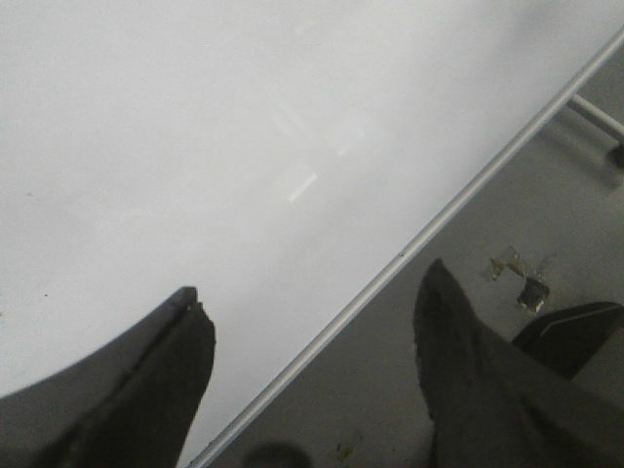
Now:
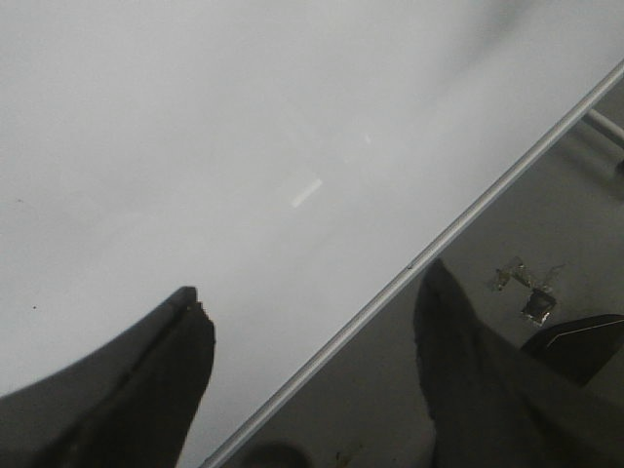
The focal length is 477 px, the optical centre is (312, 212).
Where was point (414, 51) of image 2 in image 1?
[402, 45]
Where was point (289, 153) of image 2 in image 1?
[282, 147]
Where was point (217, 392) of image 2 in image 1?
[218, 382]
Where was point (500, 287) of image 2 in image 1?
[495, 277]
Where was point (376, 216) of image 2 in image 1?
[369, 208]
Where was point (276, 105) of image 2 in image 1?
[268, 101]
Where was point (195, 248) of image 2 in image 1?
[193, 242]
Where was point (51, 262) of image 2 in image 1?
[53, 258]
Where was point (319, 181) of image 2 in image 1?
[312, 175]
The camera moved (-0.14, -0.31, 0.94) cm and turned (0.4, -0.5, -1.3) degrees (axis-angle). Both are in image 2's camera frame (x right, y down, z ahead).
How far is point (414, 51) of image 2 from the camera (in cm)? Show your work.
In image 1: (402, 45)
Lens distortion: small
With the camera's turn undone = (402, 45) rotated by (-0.4, 0.5, 1.3) degrees = (410, 51)
Parallax in x = 410 - 414 = -4 px, too small to triangulate
Depth ~ 34.5 cm
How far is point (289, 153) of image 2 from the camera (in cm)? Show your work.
In image 1: (282, 147)
Lens distortion: small
With the camera's turn undone = (282, 147) rotated by (-0.4, 0.5, 1.3) degrees = (288, 150)
Parallax in y = 150 - 153 = -3 px, too small to triangulate
Depth ~ 33.2 cm
